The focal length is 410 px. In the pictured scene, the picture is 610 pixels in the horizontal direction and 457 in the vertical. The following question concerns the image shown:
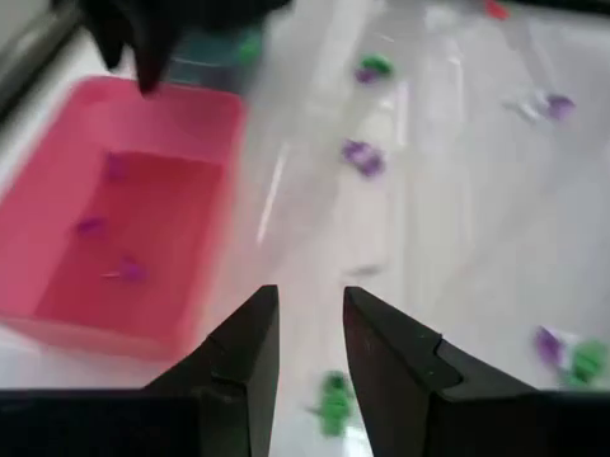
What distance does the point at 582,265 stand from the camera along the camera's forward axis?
0.32 metres

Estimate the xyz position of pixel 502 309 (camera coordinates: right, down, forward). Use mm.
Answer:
(137, 56, 295)

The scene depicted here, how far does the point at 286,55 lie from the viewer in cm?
43.5

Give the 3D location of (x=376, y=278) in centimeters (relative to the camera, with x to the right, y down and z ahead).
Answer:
(5.0, 3.6, 29.7)

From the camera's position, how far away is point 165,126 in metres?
0.31

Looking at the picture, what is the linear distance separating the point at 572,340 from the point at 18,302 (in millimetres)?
355

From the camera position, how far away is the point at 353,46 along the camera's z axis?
17.92 inches

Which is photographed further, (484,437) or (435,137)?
(435,137)

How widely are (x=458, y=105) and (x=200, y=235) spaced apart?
28.6cm

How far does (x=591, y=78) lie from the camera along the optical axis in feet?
1.53

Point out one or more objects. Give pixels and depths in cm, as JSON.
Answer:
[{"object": "green trinket", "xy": [334, 405], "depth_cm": 24.1}]

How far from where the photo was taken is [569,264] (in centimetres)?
32.3

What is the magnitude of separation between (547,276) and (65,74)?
456 millimetres

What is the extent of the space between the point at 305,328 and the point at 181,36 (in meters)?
0.19

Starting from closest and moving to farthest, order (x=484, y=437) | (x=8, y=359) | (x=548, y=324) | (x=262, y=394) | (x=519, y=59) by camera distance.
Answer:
1. (x=484, y=437)
2. (x=262, y=394)
3. (x=8, y=359)
4. (x=548, y=324)
5. (x=519, y=59)

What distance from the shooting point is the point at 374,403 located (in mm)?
83

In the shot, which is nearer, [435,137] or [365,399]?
[365,399]

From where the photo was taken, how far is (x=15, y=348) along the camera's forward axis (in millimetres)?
240
